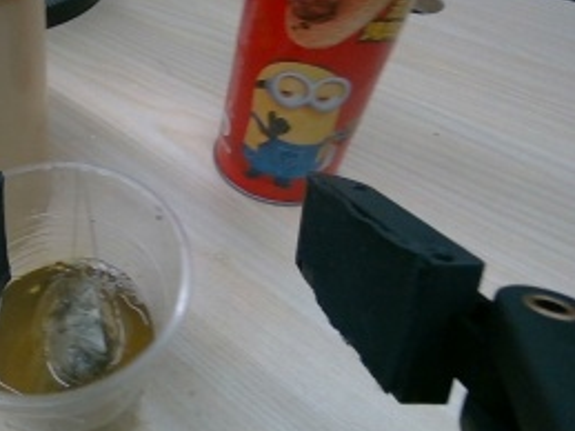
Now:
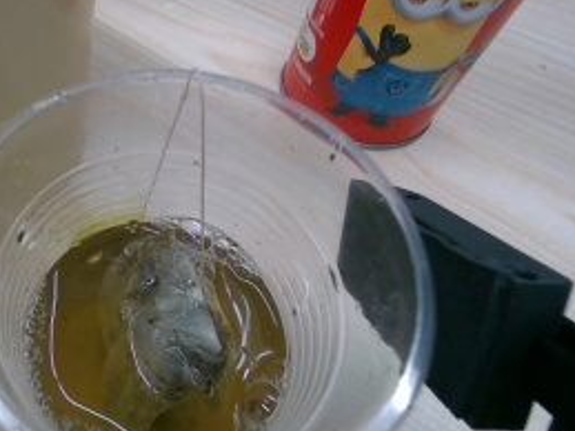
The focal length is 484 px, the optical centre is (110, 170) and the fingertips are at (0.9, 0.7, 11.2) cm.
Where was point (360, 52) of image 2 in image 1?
[257, 130]
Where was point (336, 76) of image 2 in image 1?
[244, 148]
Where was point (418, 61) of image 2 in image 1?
[298, 137]
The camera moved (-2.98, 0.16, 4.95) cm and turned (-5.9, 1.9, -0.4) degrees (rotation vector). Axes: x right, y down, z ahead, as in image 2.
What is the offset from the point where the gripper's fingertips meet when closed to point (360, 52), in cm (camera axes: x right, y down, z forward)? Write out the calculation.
In image 1: (257, 130)
Lens distortion: small
Corrected for the turn = (257, 130) rotated by (5.9, -1.9, 0.4) degrees = (242, 81)
Shift in x = 242 − 360 = -118 px
Pixels from centre = 242 − 110 = 132 px
Depth = (focal length × move right − pixels from centre × move ahead) / shift = (484 × (-2.98) − 132 × 4.95) / (-118) = (-1442.32 − 653.4) / (-118) = -2095.72 / (-118) = 17.8 cm
Right of the camera = (x − centre x) × depth / focal length = (360 − 110) × 17.8 / 484 = 9.2 cm
Down from the camera = (y − centre y) × depth / focal length = (52 − 170) × 17.8 / 484 = -4.3 cm
From the fingertips = (right, down, depth) − fingertips = (9.2, -4.3, 17.8) − (0.9, 0.7, 11.2) = (8.3, -5.0, 6.6) cm
Between the fingers? no
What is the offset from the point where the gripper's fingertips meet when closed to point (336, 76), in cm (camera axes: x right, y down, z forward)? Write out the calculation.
In image 1: (244, 148)
Lens distortion: small
Corrected for the turn = (244, 148) rotated by (5.9, -1.9, 0.4) degrees = (228, 99)
Shift in x = 228 − 336 = -108 px
Pixels from centre = 228 − 110 = 118 px
Depth = (focal length × move right − pixels from centre × move ahead) / shift = (484 × (-2.98) − 118 × 4.95) / (-108) = (-1442.32 − 584.1) / (-108) = -2026.42 / (-108) = 18.8 cm
Right of the camera = (x − centre x) × depth / focal length = (336 − 110) × 18.8 / 484 = 8.8 cm
Down from the camera = (y − centre y) × depth / focal length = (76 − 170) × 18.8 / 484 = -3.7 cm
From the fingertips = (right, down, depth) − fingertips = (8.8, -3.7, 18.8) − (0.9, 0.7, 11.2) = (7.9, -4.4, 7.6) cm
Between the fingers? no
